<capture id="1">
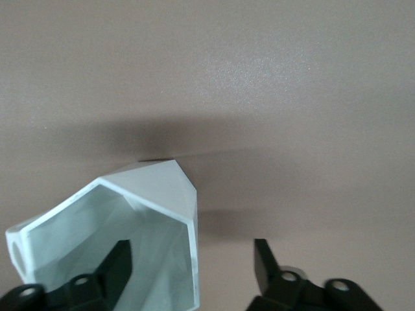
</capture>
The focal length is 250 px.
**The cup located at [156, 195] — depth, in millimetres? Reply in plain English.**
Somewhere near 134 mm.

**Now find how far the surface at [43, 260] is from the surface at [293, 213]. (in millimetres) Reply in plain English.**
Close to 179 mm.

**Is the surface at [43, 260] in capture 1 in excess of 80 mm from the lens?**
yes

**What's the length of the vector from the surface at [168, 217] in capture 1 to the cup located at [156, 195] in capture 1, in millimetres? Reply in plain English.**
Roughly 80 mm.

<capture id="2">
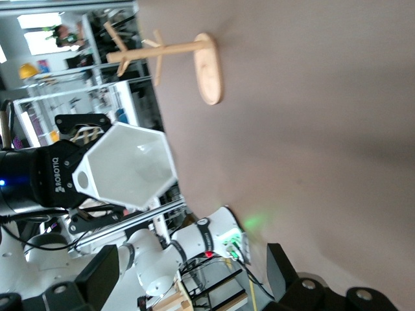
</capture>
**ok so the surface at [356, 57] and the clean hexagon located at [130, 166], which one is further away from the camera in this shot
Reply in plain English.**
The surface at [356, 57] is further away.

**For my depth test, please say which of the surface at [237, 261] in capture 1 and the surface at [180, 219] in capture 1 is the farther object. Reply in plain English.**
The more distant is the surface at [237, 261] in capture 1.

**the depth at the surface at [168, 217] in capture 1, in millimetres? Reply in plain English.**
The surface at [168, 217] in capture 1 sits about 208 mm away.

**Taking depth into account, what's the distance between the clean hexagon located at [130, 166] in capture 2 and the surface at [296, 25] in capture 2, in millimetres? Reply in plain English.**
Estimated: 420 mm.

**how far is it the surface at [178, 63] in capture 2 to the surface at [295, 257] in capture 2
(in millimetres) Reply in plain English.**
It comes to 840 mm.

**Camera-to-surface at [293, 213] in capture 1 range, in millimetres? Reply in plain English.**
It's 214 mm away.

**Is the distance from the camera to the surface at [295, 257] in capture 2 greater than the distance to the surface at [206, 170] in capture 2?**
no

